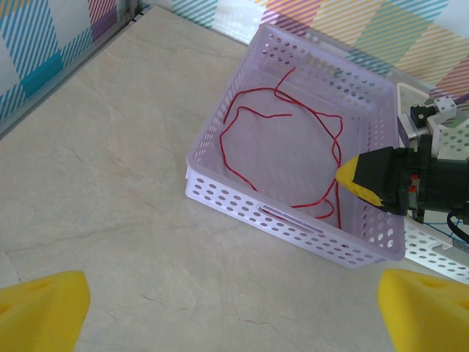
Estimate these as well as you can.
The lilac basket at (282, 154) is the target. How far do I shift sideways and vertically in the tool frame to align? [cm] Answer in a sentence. The sideways and vertical offset from the gripper's axis to the lilac basket at (282, 154) is 8.0 cm right and 9.0 cm down.
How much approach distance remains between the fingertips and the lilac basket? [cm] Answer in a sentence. Ignoring sideways offset, the lilac basket is ahead of the fingertips along the gripper's axis by 34.3 cm.
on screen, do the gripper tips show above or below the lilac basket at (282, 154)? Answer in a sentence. In the photo, the gripper tips are below the lilac basket at (282, 154).
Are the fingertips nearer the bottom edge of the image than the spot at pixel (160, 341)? No.
